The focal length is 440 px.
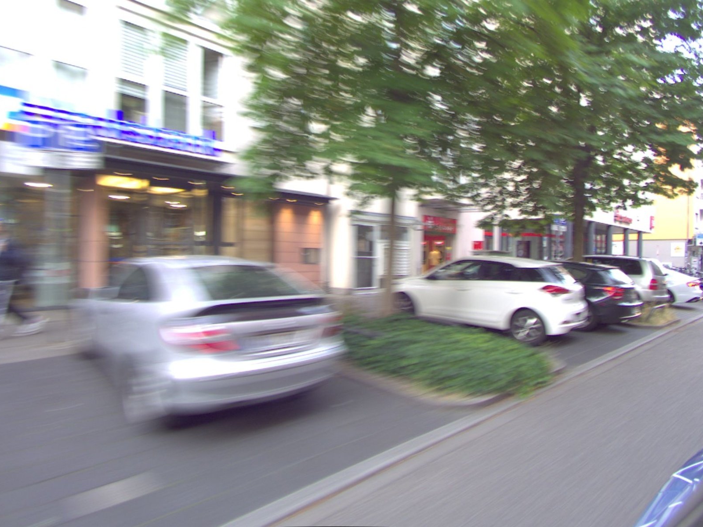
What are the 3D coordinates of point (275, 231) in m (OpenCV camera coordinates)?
(-2.31, -0.93, 13.10)

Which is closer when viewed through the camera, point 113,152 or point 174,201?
point 113,152

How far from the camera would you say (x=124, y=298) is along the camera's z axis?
480cm

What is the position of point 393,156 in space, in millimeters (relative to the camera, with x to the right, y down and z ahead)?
(453, -1113, 4687)

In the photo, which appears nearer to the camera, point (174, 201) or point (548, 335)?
point (548, 335)

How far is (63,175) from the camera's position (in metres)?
9.43

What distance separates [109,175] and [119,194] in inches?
135

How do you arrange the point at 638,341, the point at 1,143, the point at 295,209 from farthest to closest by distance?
the point at 295,209, the point at 638,341, the point at 1,143

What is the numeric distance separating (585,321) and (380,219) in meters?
8.23

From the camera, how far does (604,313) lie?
9073 millimetres

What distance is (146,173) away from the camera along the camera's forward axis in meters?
9.37

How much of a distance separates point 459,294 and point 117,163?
23.5ft

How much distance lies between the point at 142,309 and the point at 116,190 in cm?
889

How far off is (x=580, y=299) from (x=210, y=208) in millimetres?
8853

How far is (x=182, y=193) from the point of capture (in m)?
11.2

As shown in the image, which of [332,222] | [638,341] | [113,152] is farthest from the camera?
[332,222]

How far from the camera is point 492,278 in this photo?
824 centimetres

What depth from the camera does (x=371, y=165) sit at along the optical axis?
502 centimetres

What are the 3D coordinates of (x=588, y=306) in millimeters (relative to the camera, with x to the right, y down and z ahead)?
(4345, 752, 8180)

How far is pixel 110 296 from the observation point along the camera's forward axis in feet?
16.5

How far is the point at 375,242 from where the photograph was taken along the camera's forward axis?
49.2ft

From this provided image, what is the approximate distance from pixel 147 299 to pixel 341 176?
2388mm
